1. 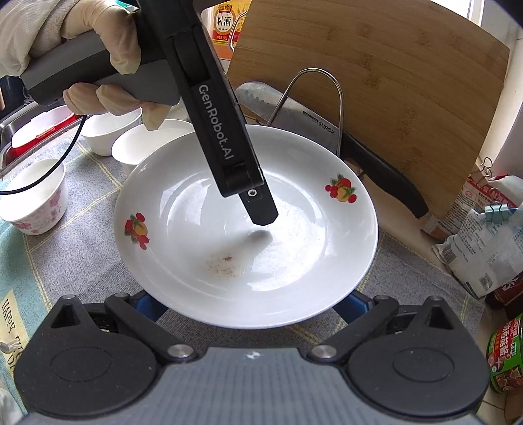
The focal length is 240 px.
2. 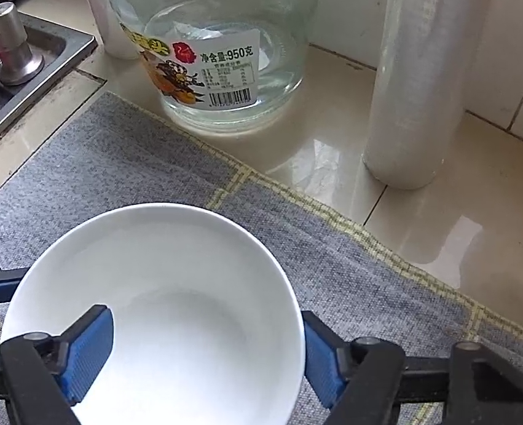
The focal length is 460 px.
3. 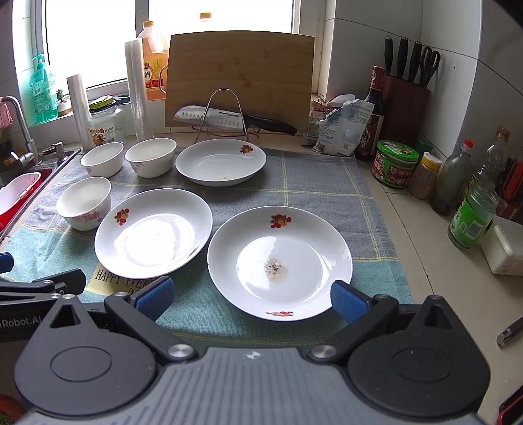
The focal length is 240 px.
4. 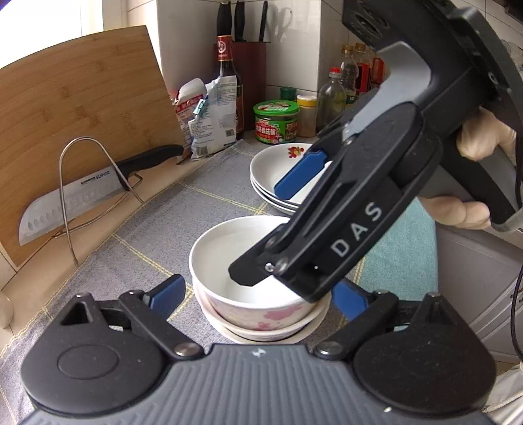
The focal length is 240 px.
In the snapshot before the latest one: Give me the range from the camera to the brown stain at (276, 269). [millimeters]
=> 310
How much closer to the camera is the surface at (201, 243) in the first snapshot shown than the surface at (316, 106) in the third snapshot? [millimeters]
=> 407
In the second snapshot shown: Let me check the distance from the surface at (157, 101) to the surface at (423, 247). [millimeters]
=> 188
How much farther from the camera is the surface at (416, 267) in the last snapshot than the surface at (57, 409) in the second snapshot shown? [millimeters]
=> 205
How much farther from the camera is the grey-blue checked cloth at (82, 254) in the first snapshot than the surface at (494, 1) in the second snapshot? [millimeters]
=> 65
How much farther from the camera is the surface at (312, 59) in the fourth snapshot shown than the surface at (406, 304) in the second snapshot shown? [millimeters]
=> 277
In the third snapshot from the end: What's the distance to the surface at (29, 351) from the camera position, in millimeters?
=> 79
